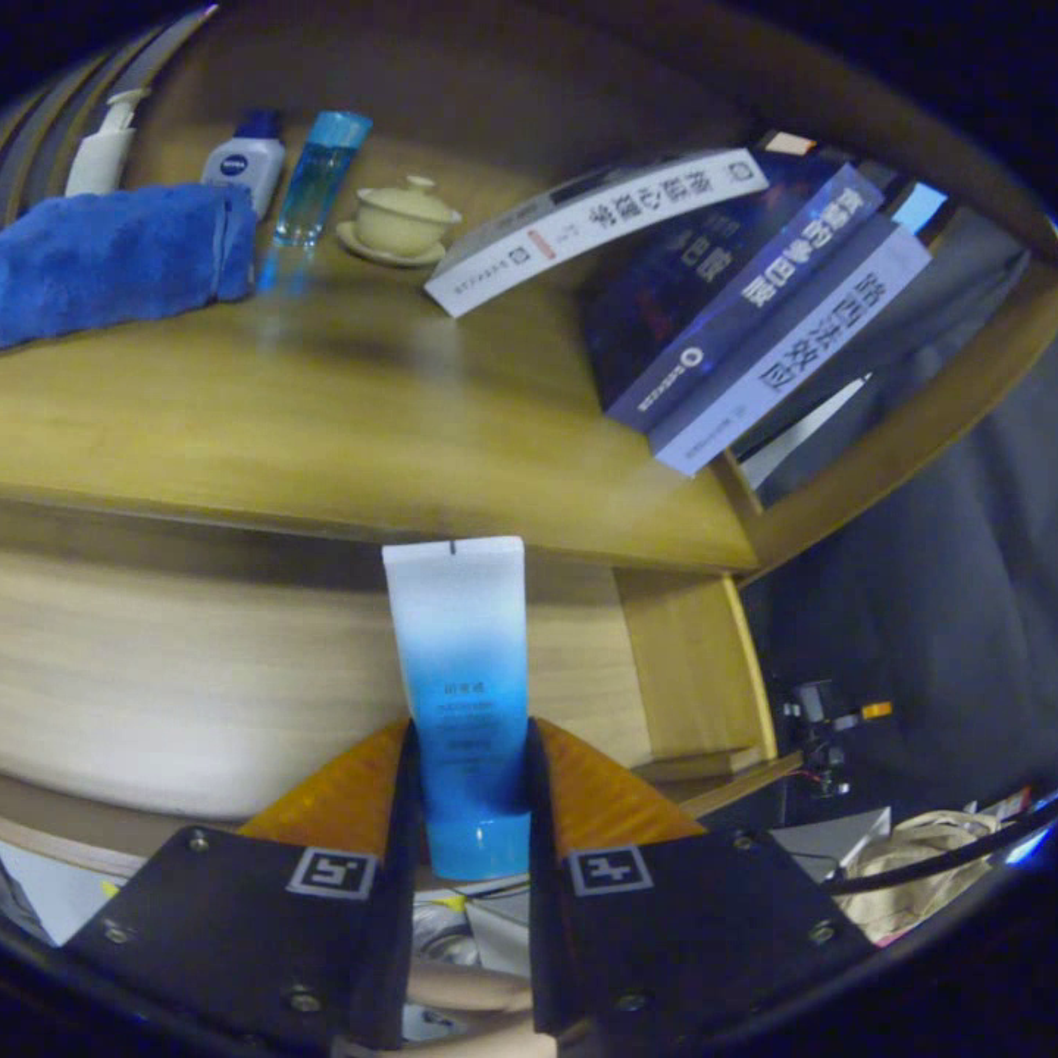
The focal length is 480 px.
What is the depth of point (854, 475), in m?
0.219
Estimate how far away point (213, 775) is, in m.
0.196
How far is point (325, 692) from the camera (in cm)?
24.9
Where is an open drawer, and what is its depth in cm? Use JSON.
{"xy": [115, 661], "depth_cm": 19.9}
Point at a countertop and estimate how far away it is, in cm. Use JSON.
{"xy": [291, 412], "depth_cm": 19.6}
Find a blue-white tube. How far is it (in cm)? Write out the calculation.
Position in the image: (459, 691)
Endpoints: (412, 715), (528, 704)
Size in pixels = √((528 − 412)² + (715 − 704)²) = 117 px
Physical size ≈ 3.2 cm
Distance = focal length × physical size ÷ size in pixels = 480 × 3.2 ÷ 117 = 13.1 cm
